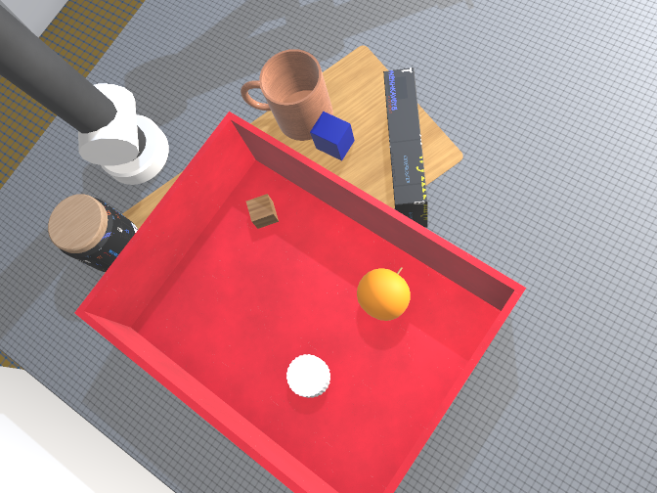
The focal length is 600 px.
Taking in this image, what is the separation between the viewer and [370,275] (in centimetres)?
71.0

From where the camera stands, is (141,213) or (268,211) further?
(141,213)

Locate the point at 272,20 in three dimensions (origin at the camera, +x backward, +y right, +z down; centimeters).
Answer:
(-90.8, -8.5, -34.2)

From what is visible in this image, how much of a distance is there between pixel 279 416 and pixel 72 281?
1.155 ft

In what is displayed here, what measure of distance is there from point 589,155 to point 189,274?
21.29 inches

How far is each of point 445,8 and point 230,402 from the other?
0.620 metres

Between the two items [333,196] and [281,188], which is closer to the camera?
[333,196]

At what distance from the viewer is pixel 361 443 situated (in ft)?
2.326

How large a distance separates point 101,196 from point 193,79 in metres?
0.220

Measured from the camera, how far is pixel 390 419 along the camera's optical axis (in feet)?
2.336

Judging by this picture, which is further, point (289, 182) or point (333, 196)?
point (289, 182)

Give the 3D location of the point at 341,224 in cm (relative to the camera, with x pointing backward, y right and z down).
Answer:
(-79.1, 1.7, -2.9)

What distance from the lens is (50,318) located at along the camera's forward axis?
2.699ft

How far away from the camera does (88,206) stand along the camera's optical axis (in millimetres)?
745

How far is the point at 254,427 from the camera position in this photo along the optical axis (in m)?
0.721

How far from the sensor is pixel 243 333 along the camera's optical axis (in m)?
0.770

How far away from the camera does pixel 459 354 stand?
721mm
